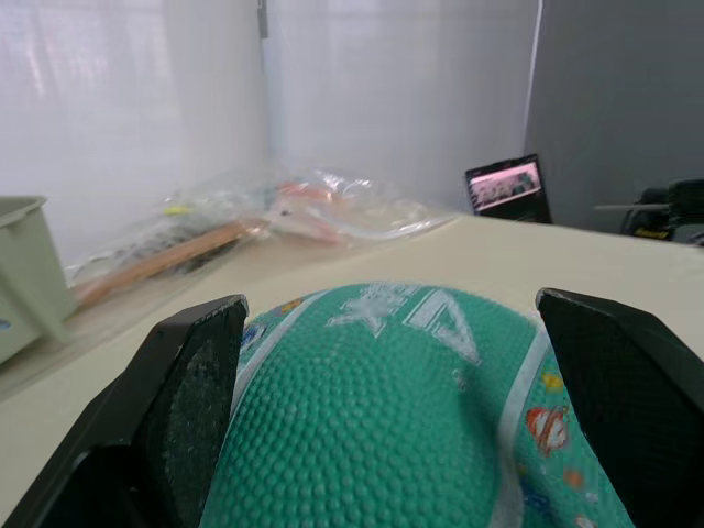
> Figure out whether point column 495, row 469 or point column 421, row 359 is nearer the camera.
Point column 495, row 469
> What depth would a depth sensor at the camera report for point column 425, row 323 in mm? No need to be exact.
118 millimeters
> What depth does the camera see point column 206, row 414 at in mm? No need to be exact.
77 millimeters
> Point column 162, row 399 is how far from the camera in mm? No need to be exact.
61 millimeters
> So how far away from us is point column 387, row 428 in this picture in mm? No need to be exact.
87 millimeters
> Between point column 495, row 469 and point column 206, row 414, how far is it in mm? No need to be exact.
56 millimeters
